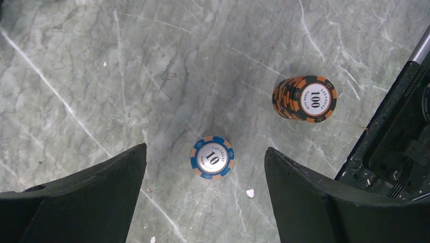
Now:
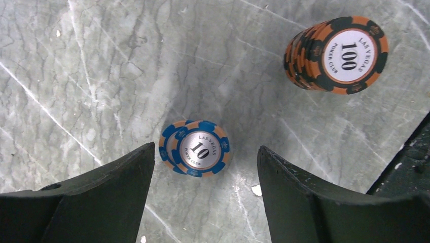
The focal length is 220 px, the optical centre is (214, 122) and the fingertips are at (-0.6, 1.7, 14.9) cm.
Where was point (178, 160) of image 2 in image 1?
[195, 166]
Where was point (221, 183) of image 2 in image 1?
[223, 187]
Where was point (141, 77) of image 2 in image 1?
[168, 102]
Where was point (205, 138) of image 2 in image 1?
[216, 148]
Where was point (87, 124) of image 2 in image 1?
[117, 137]
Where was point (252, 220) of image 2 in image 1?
[245, 218]
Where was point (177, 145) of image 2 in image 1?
[195, 153]
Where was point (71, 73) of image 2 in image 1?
[110, 95]
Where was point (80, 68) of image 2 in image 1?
[119, 91]
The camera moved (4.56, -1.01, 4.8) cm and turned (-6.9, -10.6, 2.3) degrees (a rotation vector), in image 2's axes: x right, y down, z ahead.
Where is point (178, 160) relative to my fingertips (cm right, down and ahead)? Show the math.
Same point in image 1: (195, 166)
Lens distortion: small
With the camera's turn undone = (195, 166) rotated by (6.9, 10.6, -2.3) degrees = (237, 139)
Parallax in x = 237 - 178 = 59 px
Pixels from centre = 237 - 214 = 23 px
Depth = (focal length * move right - pixels from centre * move ahead) / parallax = (220 * 4.56 - 23 * 4.8) / 59 = (1003.2 - 110.4) / 59 = 892.8 / 59 = 15.1 cm
Right of the camera = (x - centre x) * depth / focal length = (178 - 214) * 15.1 / 220 = -2.5 cm
Down from the camera = (y - centre y) * depth / focal length = (160 - 122) * 15.1 / 220 = 2.6 cm
From the fingertips = (right, down, depth) - fingertips = (-2.5, 2.6, 15.1) - (-0.6, 1.7, 14.9) = (-1.9, 0.9, 0.2) cm
Would closing now pinch that exact spot? yes
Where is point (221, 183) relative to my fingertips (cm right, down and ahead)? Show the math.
Same point in image 1: (223, 187)
Lens distortion: small
With the camera's turn undone = (223, 187) rotated by (6.9, 10.6, -2.3) degrees = (266, 159)
Parallax in x = 266 - 221 = 45 px
Pixels from centre = 266 - 214 = 52 px
Depth = (focal length * move right - pixels from centre * move ahead) / parallax = (220 * 4.56 - 52 * 4.8) / 45 = (1003.2 - 249.6) / 45 = 753.6 / 45 = 16.7 cm
Right of the camera = (x - centre x) * depth / focal length = (221 - 214) * 16.7 / 220 = 0.5 cm
Down from the camera = (y - centre y) * depth / focal length = (183 - 122) * 16.7 / 220 = 4.6 cm
From the fingertips = (right, down, depth) - fingertips = (0.5, 4.6, 16.7) - (-0.6, 1.7, 14.9) = (1.1, 2.9, 1.8) cm
Would closing now pinch that exact spot? no
